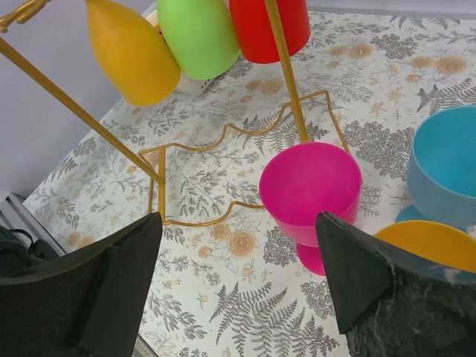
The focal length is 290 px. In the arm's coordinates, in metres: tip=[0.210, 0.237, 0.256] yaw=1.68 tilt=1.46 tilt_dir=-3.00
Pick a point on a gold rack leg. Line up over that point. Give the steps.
Gold rack leg: pixel (35, 72)
Going straight down, the gripper lands at: (311, 306)
Gap right in the image ≈ -0.191 m
Gap up in the image ≈ 0.166 m
Image right, in the arm's axes = (cos(yaw), sin(yaw)) = (cos(1.68), sin(1.68)) = (-0.109, 0.994)
Image up, in the arm's axes = (-sin(yaw), cos(yaw)) = (-0.994, -0.109)
Move = gap right · image right + gap up · image up = -0.191 · (-0.109, 0.994) + 0.166 · (-0.994, -0.109) = (-0.144, -0.208) m
New position = tip + move = (0.210, 0.237) + (-0.144, -0.208) = (0.066, 0.029) m
Distance to move = √((-0.144)² + (-0.208)²) = 0.253 m
Already lined up (within 0.02 m)? 0.253 ≥ 0.02, so no
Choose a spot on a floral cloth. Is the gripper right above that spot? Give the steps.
Floral cloth: pixel (233, 293)
Going straight down, the gripper lands at: (311, 306)
Gap right in the image ≈ -0.099 m
Gap up in the image ≈ 0.022 m
Image right, in the arm's axes = (cos(yaw), sin(yaw)) = (cos(1.68), sin(1.68)) = (-0.109, 0.994)
Image up, in the arm's axes = (-sin(yaw), cos(yaw)) = (-0.994, -0.109)
Move = gap right · image right + gap up · image up = -0.099 · (-0.109, 0.994) + 0.022 · (-0.994, -0.109) = (-0.011, -0.101) m
New position = tip + move = (0.210, 0.237) + (-0.011, -0.101) = (0.199, 0.136) m
Distance to move = √((-0.011)² + (-0.101)²) = 0.102 m
Lined up (within 0.02 m)? 0.102 ≥ 0.02, so no
